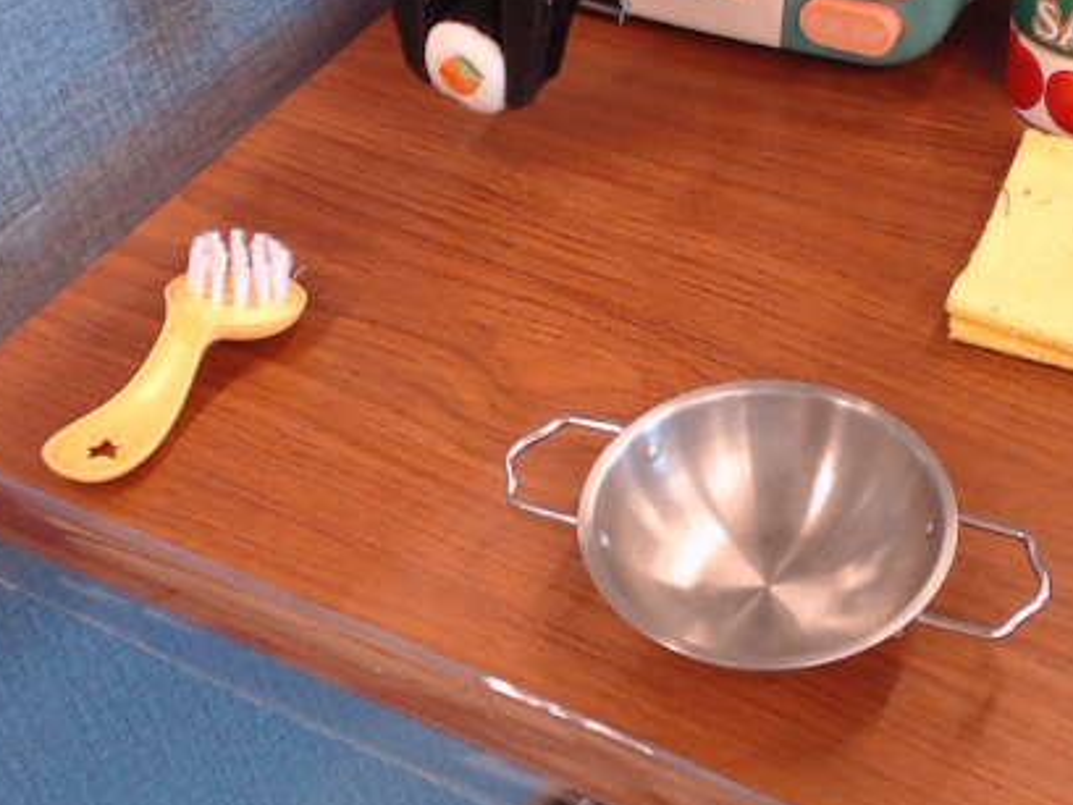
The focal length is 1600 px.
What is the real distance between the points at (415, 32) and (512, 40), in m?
0.037
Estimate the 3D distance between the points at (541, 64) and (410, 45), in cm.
4.8
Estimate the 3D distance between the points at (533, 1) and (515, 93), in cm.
3.8
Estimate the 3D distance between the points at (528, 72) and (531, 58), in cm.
0.6
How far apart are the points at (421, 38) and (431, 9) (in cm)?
1.0
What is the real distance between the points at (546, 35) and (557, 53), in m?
0.031
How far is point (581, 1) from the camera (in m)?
0.514
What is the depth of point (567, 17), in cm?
52.6
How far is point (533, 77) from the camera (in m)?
0.529
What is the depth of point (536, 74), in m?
0.528
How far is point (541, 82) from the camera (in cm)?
53.2
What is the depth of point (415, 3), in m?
0.525
